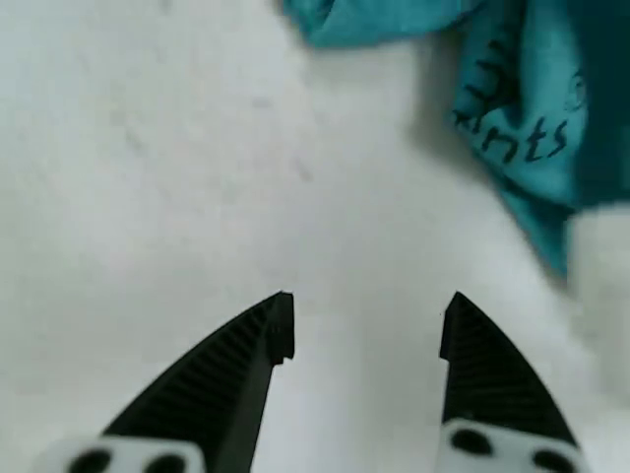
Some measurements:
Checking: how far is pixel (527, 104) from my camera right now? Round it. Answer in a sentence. The depth of pixel (527, 104) is 7 inches.
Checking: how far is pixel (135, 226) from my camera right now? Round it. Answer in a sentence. The depth of pixel (135, 226) is 7 inches.
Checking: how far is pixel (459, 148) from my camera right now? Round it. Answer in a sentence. The depth of pixel (459, 148) is 7 inches.
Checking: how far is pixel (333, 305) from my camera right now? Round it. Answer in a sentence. The depth of pixel (333, 305) is 7 inches.
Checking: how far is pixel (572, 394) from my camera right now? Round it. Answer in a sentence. The depth of pixel (572, 394) is 7 inches.
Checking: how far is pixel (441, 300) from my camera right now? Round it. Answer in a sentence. The depth of pixel (441, 300) is 7 inches.
